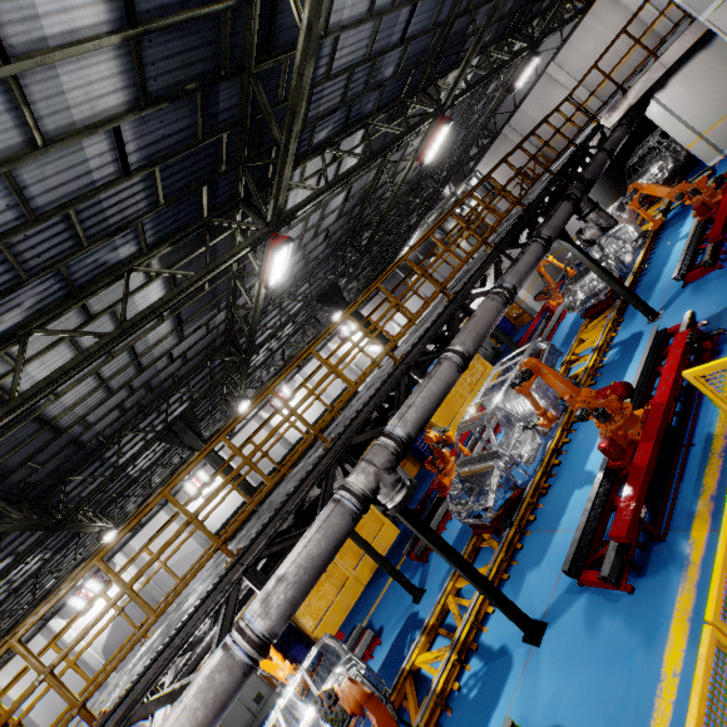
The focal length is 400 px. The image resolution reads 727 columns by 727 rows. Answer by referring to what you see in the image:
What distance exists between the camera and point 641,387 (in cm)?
811

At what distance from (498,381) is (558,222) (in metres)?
3.99

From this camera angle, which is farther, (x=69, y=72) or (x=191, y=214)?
(x=191, y=214)

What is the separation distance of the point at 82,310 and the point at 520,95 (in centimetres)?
2704

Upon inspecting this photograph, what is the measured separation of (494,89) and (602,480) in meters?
21.6

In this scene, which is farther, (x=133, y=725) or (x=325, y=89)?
(x=325, y=89)

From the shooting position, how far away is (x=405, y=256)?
822 cm

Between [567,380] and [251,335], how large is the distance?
9526mm

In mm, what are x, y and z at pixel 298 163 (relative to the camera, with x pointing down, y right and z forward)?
(-4831, -1573, 9468)

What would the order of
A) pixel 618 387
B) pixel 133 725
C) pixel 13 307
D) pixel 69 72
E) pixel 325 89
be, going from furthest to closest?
pixel 325 89 > pixel 618 387 > pixel 13 307 > pixel 133 725 > pixel 69 72

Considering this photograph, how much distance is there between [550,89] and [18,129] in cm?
2724

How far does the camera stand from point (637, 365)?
9323 mm

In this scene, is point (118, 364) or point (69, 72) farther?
point (118, 364)

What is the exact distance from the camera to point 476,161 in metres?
28.2

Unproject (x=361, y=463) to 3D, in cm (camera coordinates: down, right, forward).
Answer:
(143, -4, 586)

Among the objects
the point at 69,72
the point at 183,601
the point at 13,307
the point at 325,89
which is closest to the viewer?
the point at 69,72

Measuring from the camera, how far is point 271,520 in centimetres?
555

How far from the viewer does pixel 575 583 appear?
250 inches

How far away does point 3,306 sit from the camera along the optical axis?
5734mm

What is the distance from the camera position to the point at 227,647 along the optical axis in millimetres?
4518

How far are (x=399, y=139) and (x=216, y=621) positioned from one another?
11867 mm

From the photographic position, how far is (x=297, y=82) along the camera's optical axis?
5.74 m

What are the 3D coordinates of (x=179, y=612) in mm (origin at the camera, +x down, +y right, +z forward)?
(3769, -2801, 6118)
